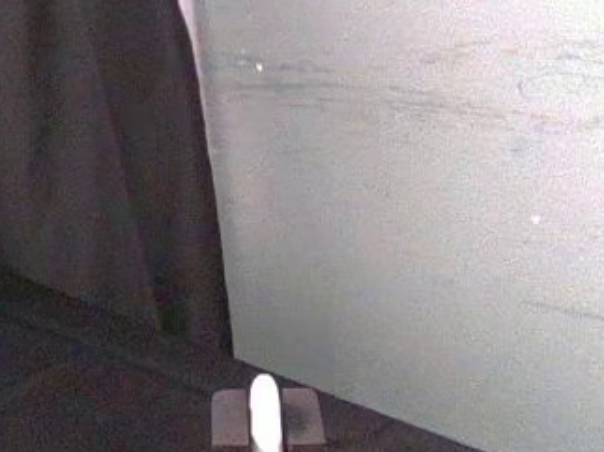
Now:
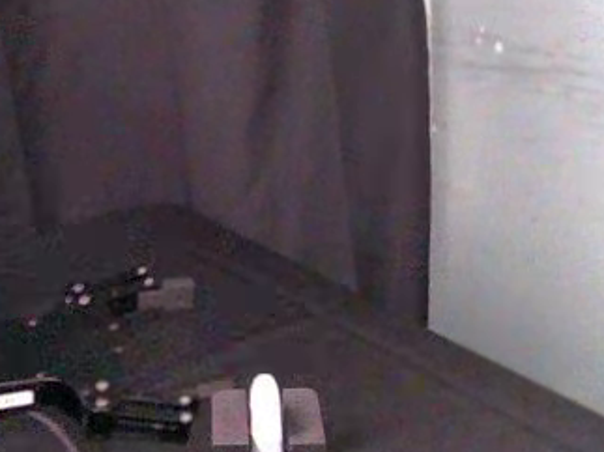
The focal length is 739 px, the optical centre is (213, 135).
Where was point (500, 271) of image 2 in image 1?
[288, 280]
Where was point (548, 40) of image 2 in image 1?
[299, 56]
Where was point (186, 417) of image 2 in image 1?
out of view
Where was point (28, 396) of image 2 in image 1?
out of view
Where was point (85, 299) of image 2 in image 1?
out of view
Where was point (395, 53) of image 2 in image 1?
[166, 80]
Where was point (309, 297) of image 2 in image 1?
[84, 332]
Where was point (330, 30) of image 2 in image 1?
[100, 64]
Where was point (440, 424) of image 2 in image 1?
[196, 439]
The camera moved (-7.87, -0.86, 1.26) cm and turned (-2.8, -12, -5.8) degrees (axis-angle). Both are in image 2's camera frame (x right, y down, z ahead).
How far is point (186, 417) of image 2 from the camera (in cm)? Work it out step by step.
Same point in image 1: out of view, so can't triangulate
Estimated depth ≈ 36.8 cm
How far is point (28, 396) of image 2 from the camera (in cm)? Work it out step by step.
Same point in image 1: out of view, so can't triangulate
Estimated depth ≈ 37.8 cm
